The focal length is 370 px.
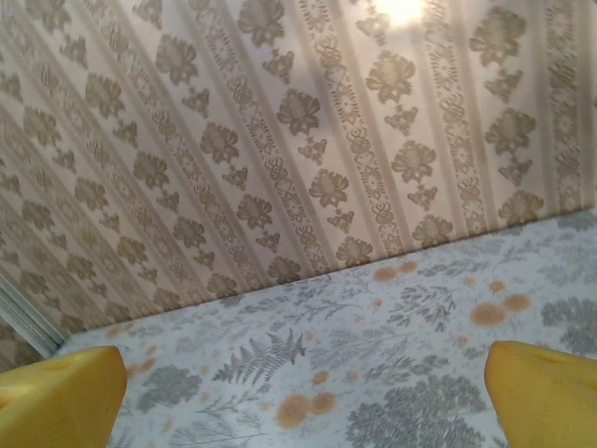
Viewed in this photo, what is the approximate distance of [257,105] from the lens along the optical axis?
555 mm

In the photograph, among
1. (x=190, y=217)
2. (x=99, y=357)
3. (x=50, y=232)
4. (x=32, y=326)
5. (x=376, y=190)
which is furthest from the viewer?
(x=32, y=326)

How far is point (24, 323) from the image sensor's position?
84.4 cm

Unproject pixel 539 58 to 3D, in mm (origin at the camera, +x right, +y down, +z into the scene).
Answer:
(317, -219, 478)

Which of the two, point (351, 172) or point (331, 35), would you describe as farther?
point (351, 172)

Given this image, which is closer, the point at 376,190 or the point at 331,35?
the point at 331,35

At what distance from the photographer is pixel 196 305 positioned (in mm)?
770

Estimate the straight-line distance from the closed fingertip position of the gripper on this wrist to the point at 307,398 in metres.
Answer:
0.428

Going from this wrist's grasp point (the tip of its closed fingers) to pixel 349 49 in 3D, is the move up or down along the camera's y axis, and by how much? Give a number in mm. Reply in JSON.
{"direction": "up", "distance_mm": 277}

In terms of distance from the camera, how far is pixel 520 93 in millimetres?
503

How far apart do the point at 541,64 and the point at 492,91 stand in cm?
6.5

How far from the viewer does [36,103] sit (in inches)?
23.41

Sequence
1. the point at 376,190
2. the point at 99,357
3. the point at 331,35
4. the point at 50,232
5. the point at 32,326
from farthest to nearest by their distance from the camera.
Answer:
the point at 32,326, the point at 50,232, the point at 376,190, the point at 331,35, the point at 99,357

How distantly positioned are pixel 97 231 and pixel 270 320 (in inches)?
15.51

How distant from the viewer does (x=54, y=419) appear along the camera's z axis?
69 mm

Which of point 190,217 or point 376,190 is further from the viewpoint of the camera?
point 190,217

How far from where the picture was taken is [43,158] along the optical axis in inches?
25.52

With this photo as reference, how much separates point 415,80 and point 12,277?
0.929 meters

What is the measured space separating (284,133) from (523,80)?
0.344m

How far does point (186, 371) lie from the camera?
1.994ft

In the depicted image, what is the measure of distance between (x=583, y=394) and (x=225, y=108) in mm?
568

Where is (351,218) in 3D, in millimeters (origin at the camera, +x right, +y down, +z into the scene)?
(87, -9, 636)

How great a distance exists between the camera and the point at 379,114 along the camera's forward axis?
54.1 centimetres

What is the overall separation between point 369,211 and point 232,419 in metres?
0.380

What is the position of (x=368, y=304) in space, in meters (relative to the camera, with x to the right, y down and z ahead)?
(0.107, 0.128, 0.575)

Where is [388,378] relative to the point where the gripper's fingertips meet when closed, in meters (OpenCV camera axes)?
(0.108, 0.158, 0.360)

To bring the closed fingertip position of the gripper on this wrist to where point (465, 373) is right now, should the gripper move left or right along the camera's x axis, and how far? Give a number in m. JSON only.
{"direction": "right", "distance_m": 0.190}
